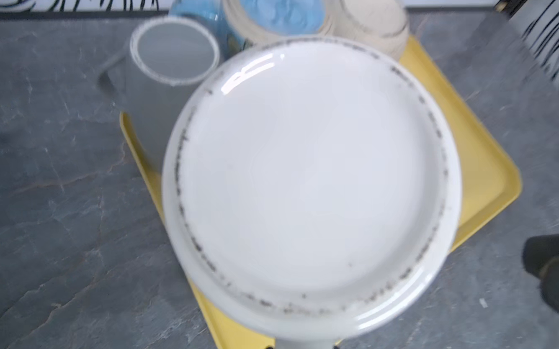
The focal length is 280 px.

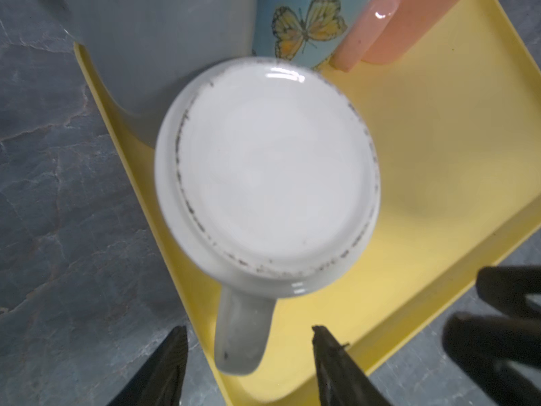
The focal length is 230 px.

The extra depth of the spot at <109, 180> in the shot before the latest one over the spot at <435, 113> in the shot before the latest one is 181 mm.
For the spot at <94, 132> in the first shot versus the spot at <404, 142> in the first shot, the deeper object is the spot at <94, 132> in the first shot.
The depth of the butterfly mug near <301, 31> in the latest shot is 122 mm.
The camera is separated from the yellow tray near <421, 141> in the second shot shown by 206 mm.
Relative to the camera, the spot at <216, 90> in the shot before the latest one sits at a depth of 79 mm.
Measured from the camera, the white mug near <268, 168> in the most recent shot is 75 mm away.
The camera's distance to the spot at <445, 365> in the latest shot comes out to 176 mm.
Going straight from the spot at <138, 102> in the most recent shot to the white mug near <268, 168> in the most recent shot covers 79 mm.
